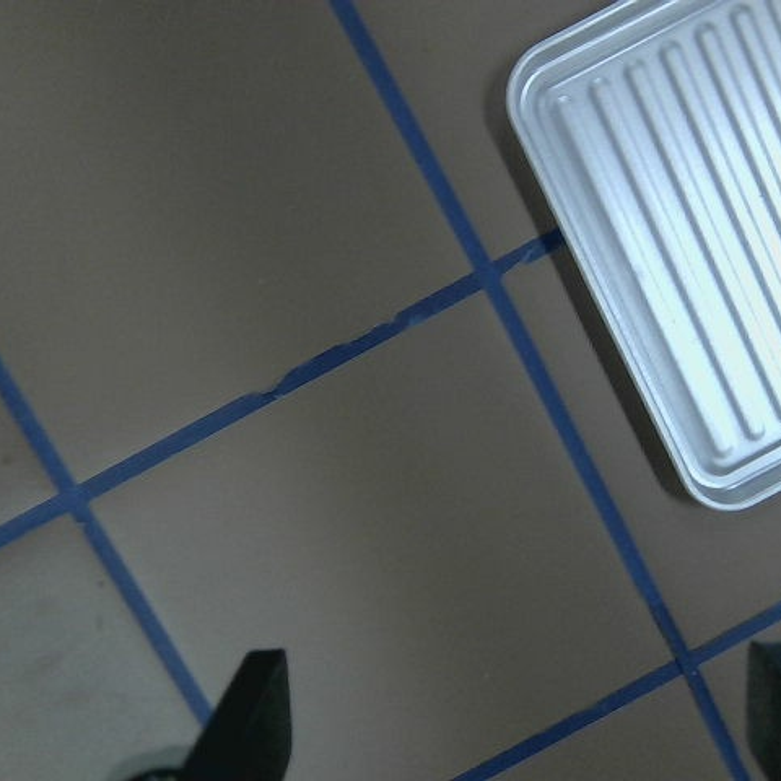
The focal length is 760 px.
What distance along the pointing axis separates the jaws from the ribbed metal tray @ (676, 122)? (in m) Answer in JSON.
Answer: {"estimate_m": 0.247}
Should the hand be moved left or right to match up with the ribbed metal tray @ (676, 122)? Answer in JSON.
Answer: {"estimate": "right"}
